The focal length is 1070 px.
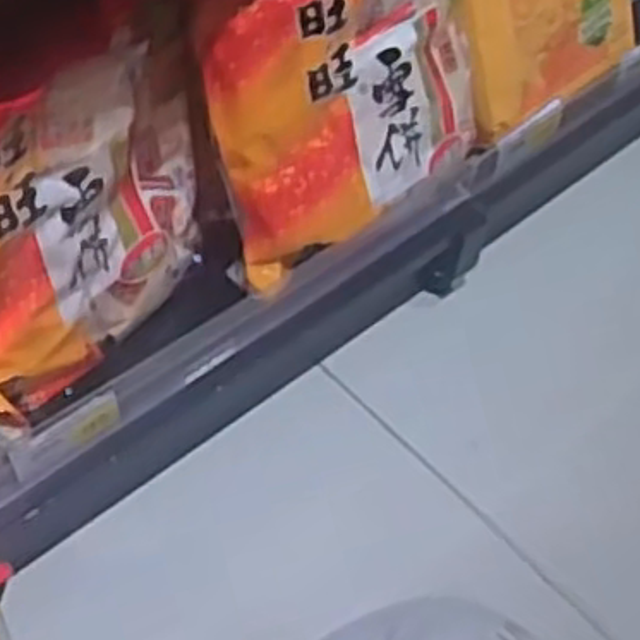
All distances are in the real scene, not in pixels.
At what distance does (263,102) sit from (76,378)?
0.221 metres

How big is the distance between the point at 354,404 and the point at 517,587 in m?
0.189

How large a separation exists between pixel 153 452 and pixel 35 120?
250 mm

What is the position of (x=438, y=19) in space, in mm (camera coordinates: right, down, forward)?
(83, -210, 757)

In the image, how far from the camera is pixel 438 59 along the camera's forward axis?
2.530 ft

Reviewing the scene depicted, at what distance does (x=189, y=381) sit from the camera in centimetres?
70.8

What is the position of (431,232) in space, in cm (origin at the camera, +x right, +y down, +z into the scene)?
(8.7, -6.8, 84.1)

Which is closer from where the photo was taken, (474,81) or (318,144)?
(318,144)

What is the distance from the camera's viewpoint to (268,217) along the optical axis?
2.387 ft

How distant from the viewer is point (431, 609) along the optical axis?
50.7 cm

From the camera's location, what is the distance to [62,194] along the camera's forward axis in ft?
2.057

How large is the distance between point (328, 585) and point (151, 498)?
143mm

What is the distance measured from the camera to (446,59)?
2.582 ft

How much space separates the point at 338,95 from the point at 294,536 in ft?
1.051

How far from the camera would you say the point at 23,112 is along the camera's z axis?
56.4cm

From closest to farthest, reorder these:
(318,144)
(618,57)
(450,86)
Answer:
1. (318,144)
2. (450,86)
3. (618,57)

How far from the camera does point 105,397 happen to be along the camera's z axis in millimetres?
680

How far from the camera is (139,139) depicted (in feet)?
2.254

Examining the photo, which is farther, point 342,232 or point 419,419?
point 419,419

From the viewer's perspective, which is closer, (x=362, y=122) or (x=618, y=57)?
(x=362, y=122)

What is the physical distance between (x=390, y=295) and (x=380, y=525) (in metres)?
0.187

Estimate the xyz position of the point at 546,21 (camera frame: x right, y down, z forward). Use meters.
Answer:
(0.180, -0.238, 0.868)

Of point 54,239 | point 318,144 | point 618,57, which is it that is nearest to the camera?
point 54,239
